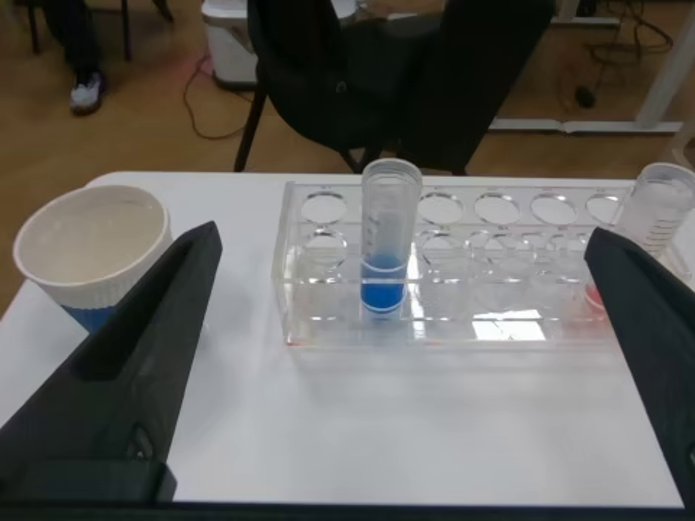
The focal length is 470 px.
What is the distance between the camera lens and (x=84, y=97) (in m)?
1.729

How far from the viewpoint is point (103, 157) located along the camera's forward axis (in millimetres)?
1595

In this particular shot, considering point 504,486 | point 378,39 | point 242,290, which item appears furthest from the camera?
point 378,39

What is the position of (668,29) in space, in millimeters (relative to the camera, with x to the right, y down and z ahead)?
(1606, -1156, 2263)

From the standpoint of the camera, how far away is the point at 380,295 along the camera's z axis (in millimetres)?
276

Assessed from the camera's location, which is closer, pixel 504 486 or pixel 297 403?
pixel 504 486

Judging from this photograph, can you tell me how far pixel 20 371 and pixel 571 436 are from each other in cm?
33.4

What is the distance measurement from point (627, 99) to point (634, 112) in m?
0.090

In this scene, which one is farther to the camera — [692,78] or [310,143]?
[692,78]

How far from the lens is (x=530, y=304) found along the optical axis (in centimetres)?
30.1

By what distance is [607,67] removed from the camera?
6.560ft

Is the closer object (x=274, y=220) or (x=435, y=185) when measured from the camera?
(x=435, y=185)

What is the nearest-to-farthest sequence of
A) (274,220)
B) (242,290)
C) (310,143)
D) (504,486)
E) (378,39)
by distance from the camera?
(504,486) → (242,290) → (274,220) → (378,39) → (310,143)

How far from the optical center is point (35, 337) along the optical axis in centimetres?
31.0

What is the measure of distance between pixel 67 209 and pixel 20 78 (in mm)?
2171

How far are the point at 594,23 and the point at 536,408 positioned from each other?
2627mm

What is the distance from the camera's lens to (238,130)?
1.687 metres

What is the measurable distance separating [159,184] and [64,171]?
1.387m

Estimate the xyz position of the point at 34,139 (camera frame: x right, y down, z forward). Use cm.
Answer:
(-110.2, -42.6, 166.6)

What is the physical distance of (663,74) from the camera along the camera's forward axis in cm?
150.1

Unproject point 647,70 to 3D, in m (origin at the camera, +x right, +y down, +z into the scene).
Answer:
(1.319, -0.836, 1.990)

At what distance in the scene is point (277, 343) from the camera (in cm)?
30.6

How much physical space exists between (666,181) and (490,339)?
13.6cm
